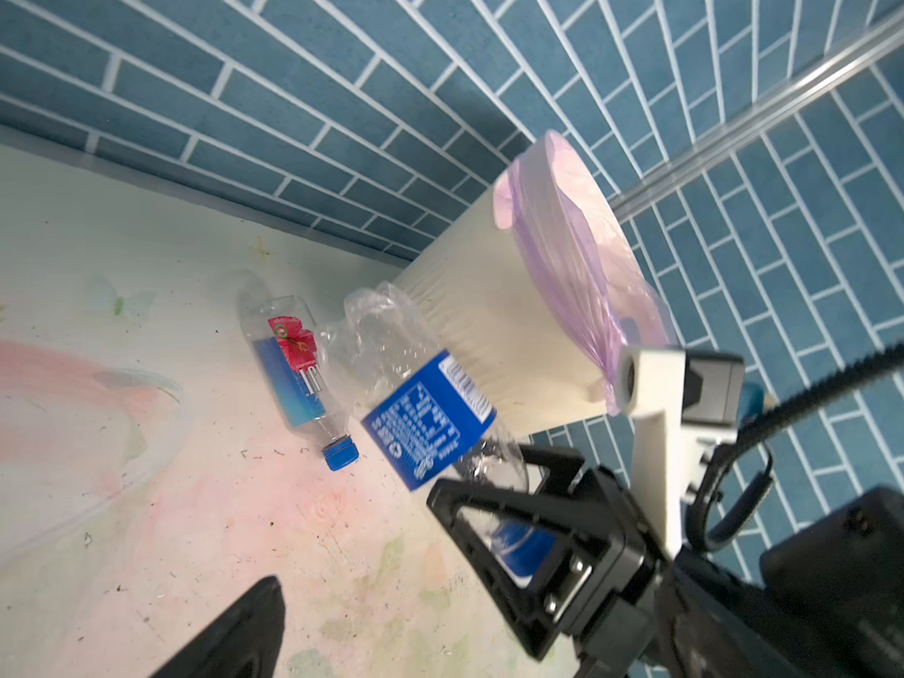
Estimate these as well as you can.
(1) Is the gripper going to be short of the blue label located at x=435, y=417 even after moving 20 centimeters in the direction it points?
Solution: Nope.
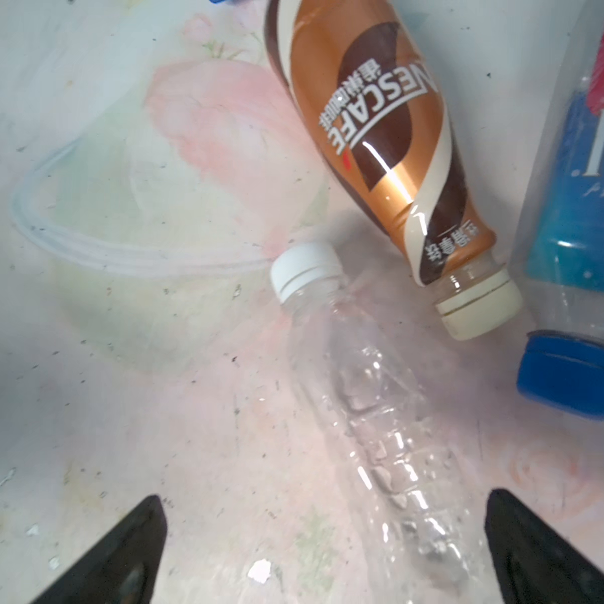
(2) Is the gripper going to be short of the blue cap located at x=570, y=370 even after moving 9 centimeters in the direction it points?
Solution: Nope.
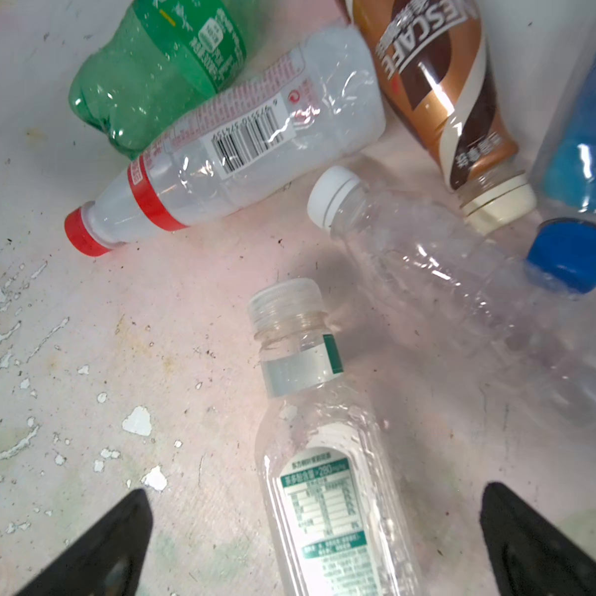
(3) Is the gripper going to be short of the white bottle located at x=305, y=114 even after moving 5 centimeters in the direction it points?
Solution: Yep.
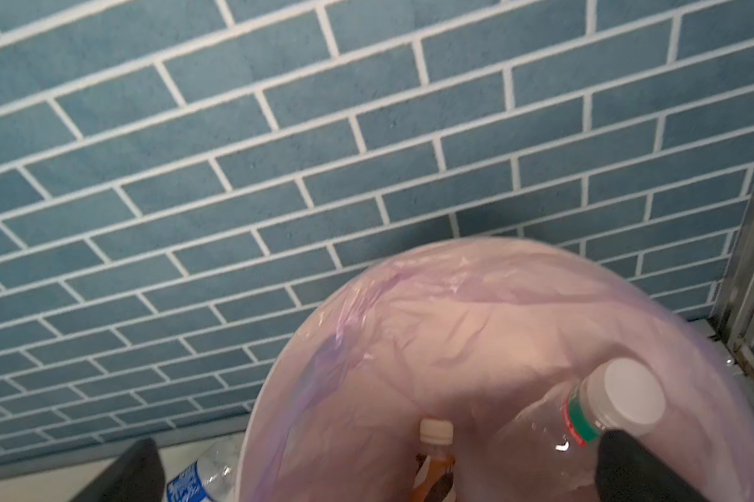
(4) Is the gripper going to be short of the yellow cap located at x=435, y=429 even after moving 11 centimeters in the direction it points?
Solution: Yep.
